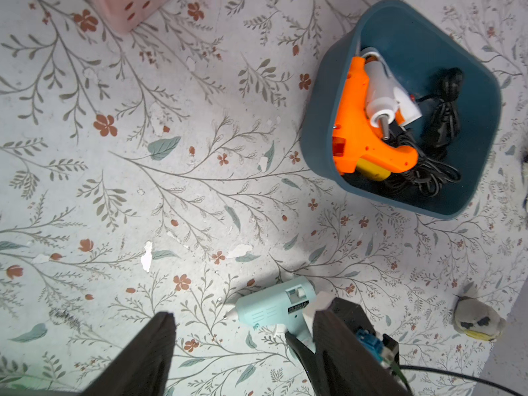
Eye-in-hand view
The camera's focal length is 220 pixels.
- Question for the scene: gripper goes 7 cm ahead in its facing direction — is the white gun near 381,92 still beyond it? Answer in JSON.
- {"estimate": true}
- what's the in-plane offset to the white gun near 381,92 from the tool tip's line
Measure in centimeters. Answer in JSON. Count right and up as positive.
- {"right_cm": 12.7, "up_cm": 7.5}
